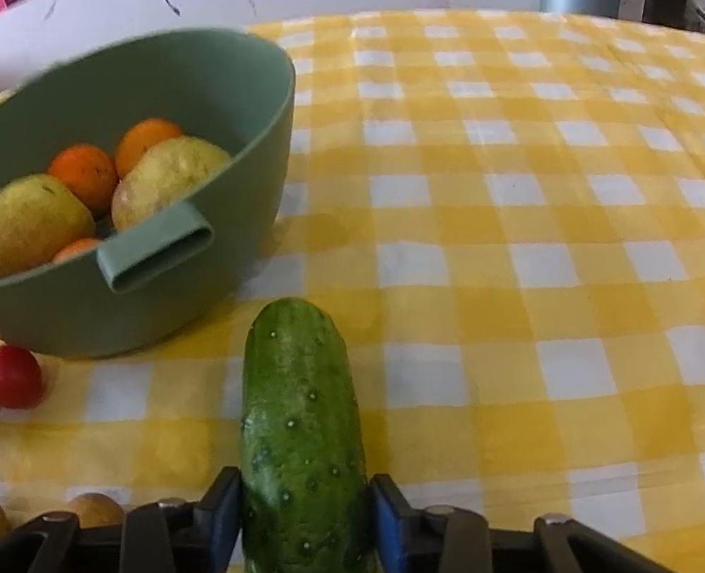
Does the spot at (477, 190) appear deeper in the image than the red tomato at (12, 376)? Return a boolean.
true

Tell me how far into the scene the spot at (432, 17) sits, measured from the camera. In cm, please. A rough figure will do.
The depth is 44cm.

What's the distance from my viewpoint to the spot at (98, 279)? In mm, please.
Looks like 150mm.

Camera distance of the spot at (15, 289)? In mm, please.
Depth: 139mm.

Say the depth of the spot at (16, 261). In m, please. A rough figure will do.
The camera is 0.20m from the spot at (16, 261).

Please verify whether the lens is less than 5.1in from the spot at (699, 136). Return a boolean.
false

